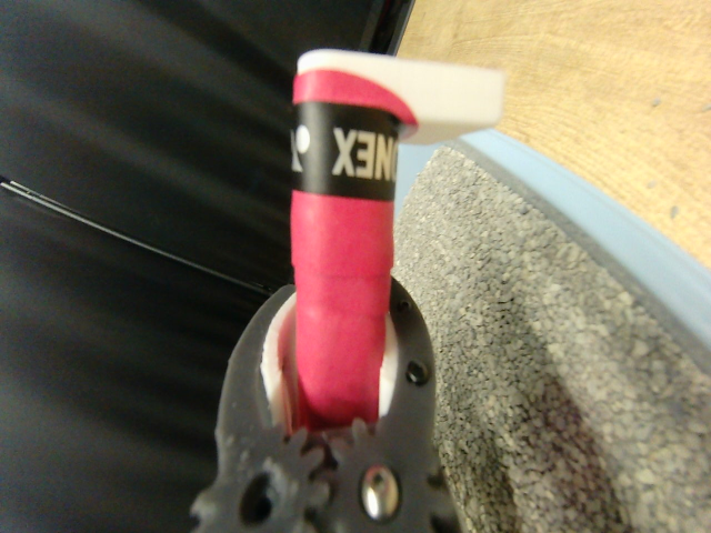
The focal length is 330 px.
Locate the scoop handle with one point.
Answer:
(346, 301)

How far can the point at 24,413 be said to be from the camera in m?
0.492

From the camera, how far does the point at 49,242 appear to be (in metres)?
0.534
